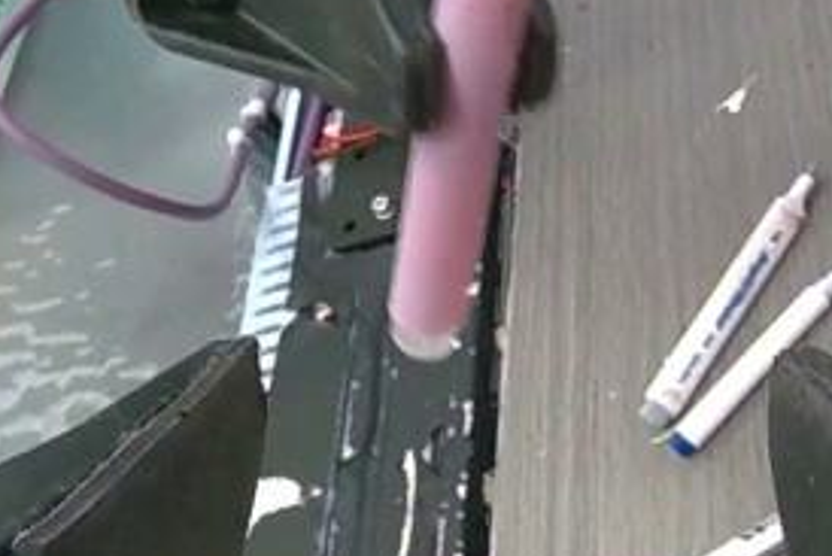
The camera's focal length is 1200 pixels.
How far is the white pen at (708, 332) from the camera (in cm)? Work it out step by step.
Real span ~ 10.7 cm
Edge pixels: (648, 423), (813, 176)
Span in the image = sqrt((813 - 648)**2 + (423 - 176)**2) = 297 px
Distance from the camera = focal length * real span / span in the image = 1200 * 10.7 / 297 = 43.2 cm
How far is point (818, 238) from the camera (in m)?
0.42
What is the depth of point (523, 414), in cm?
44.5
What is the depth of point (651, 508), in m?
0.40
